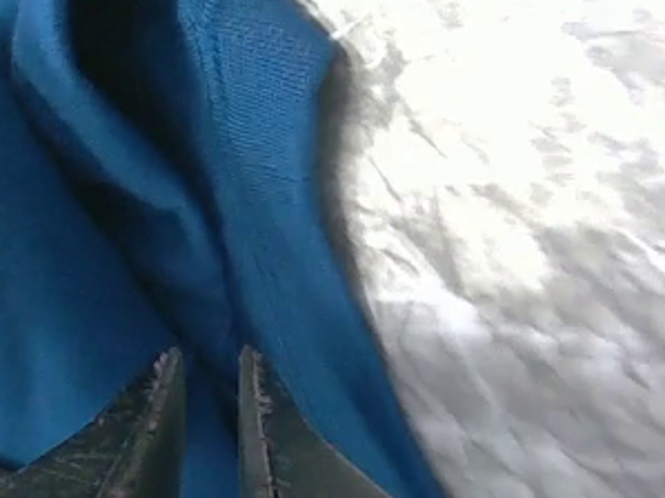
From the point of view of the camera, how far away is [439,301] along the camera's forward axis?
0.16m

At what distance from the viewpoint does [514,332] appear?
152mm

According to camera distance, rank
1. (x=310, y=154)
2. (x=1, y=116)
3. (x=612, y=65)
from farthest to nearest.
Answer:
(x=1, y=116), (x=310, y=154), (x=612, y=65)

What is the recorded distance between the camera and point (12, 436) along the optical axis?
0.558ft

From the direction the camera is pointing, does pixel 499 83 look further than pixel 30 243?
No

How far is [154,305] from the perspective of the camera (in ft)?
0.63

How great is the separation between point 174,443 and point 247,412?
0.071 feet

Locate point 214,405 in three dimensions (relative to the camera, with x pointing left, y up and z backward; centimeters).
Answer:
(2.8, -3.7, -20.6)

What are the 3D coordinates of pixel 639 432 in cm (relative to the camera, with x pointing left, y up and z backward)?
(-4.9, -3.0, -14.5)

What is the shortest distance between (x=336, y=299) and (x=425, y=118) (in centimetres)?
4.2

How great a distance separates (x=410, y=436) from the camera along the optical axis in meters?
0.18

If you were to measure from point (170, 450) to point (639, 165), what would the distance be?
0.08m

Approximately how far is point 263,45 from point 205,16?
0.038ft

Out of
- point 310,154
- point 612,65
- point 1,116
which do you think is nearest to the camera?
point 612,65

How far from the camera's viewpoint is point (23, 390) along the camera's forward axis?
171 millimetres

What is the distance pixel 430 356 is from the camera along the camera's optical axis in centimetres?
16.7

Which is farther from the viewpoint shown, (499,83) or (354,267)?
(354,267)

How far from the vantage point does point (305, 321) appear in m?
0.17

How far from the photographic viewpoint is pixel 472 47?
0.445 feet

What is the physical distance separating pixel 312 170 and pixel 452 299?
0.03 m

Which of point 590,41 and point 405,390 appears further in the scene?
point 405,390

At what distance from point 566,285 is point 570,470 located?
0.04 metres

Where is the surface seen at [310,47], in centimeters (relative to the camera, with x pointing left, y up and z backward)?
(0.4, 3.4, -14.8)
